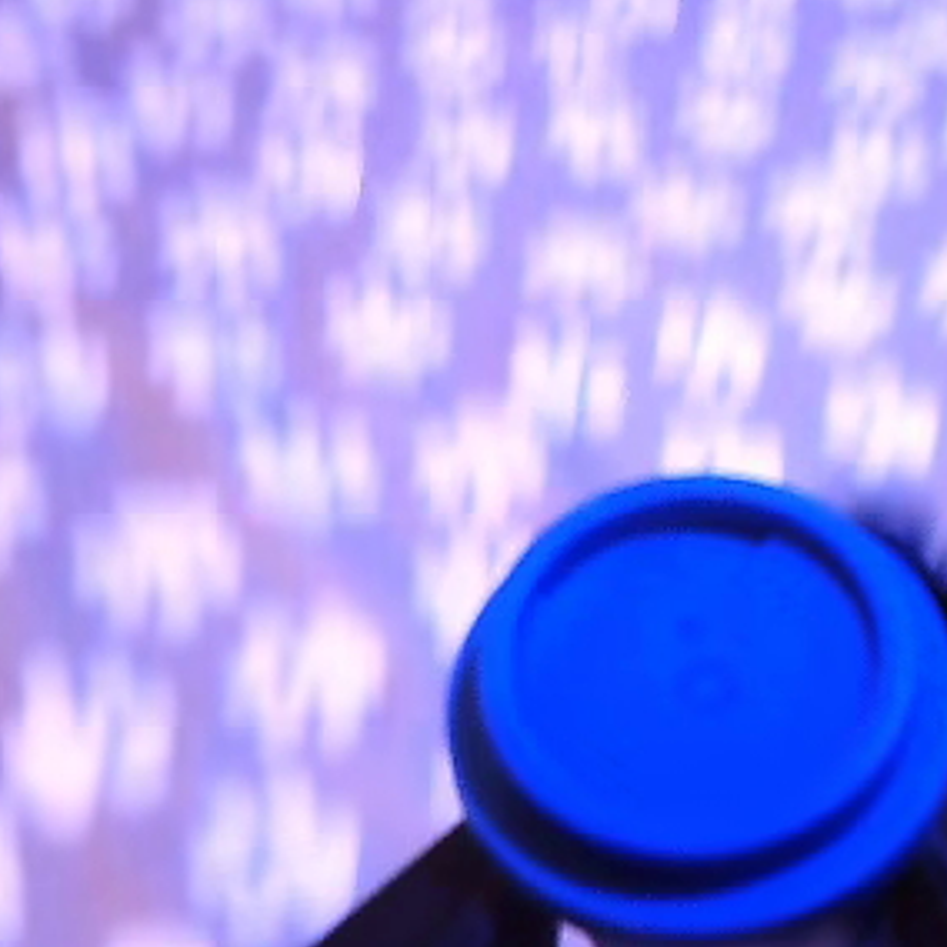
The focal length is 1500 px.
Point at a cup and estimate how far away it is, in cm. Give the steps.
Pixel: (705, 691)
Endpoints: (532, 547), (881, 896)
Apparent size = √((881 − 532)² + (896 − 547)²) = 494 px
Actual size ≈ 3.3 cm
Depth = focal length × actual size / apparent size = 1500 × 3.3 / 494 = 10.0 cm
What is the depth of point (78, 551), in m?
0.332
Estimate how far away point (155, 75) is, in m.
0.445
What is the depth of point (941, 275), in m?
0.438
